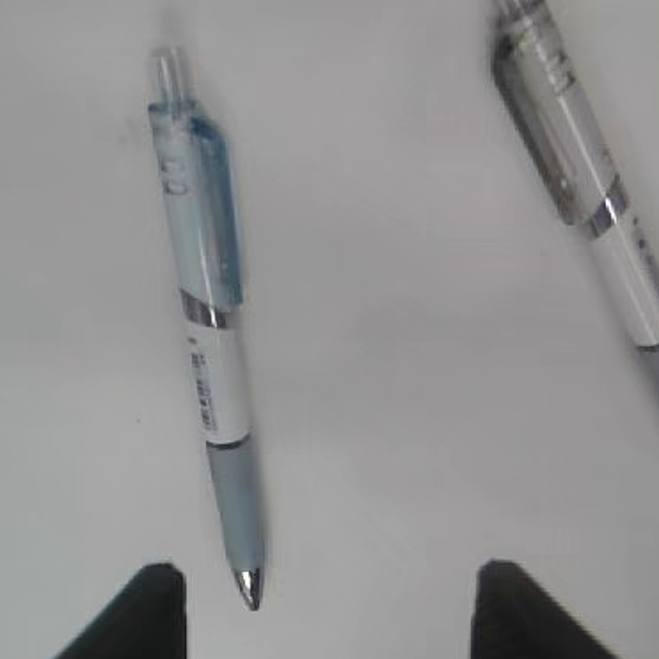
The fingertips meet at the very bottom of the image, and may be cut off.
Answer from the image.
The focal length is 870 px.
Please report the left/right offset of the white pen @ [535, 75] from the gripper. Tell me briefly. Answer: 1.7 inches right to line up with the white pen @ [535, 75].
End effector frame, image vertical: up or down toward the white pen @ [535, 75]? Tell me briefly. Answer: In the picture, up.
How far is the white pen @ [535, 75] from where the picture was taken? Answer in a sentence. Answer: Its depth is about 7.3 inches.
